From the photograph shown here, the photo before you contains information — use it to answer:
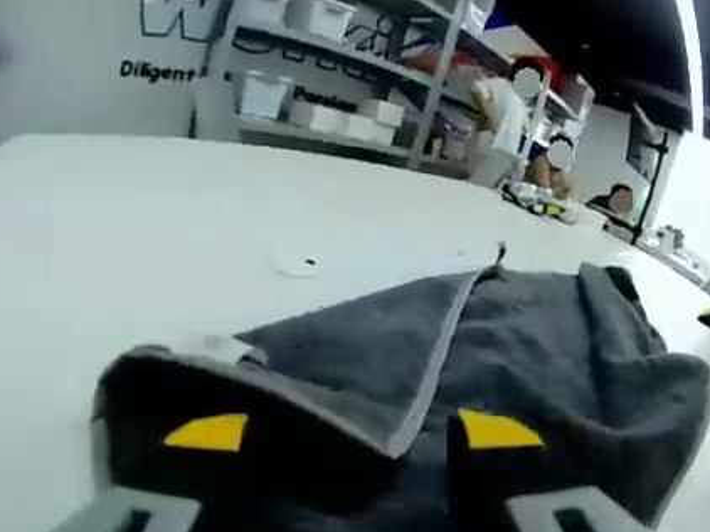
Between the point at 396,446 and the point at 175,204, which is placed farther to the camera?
the point at 175,204

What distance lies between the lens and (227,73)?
2028 mm

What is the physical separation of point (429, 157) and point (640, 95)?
13.977ft

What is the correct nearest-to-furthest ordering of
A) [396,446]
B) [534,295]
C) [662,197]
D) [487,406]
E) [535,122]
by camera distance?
[396,446] < [487,406] < [534,295] < [535,122] < [662,197]

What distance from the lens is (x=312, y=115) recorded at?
2.013m

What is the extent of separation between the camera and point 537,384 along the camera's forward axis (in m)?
0.191

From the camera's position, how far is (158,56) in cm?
170.7

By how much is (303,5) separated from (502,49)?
2972mm

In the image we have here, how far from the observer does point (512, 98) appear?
2.191 m

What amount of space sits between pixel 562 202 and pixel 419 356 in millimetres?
1247

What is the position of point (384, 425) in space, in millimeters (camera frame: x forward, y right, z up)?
(129, 11, -63)

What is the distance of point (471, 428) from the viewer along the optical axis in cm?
9.6

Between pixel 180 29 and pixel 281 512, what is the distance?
8.216ft

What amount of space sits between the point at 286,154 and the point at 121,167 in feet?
1.371

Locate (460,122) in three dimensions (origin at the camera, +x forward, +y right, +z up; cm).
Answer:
(329.7, 107.3, 147.1)

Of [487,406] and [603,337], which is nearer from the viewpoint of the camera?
[487,406]

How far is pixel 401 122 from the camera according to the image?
258.5 centimetres

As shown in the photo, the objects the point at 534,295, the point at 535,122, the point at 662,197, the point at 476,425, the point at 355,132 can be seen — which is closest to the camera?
the point at 476,425

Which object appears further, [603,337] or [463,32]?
[463,32]

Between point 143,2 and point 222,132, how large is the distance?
1.314 meters

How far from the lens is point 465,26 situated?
86.02 inches

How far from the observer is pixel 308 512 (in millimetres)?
108

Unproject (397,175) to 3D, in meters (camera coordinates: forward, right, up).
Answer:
(0.888, 0.110, 0.232)
